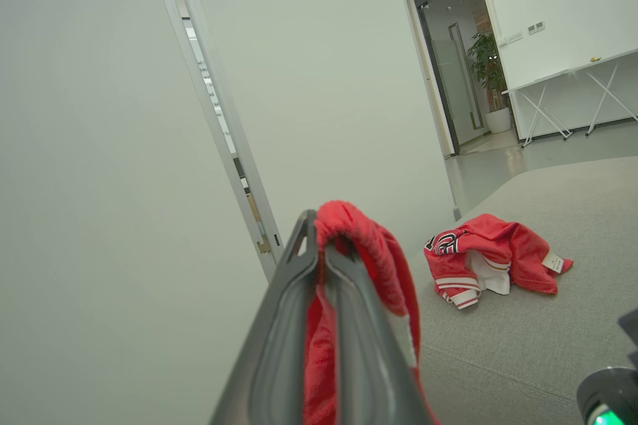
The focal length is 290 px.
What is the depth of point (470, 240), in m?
0.46
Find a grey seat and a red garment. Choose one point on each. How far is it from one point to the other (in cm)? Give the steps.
Grey seat: pixel (512, 349), depth ~ 38.2 cm
Red garment: pixel (512, 249), depth ~ 45.6 cm
Difference across the image ~ 13.4 cm
Depth difference = 45.6 - 38.2 = 7.4 cm
Total distance = sqrt(difference across the image**2 + depth difference**2) = sqrt(13.4**2 + 7.4**2) = 15.3 cm
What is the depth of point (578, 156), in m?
2.37
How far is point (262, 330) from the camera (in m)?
0.06
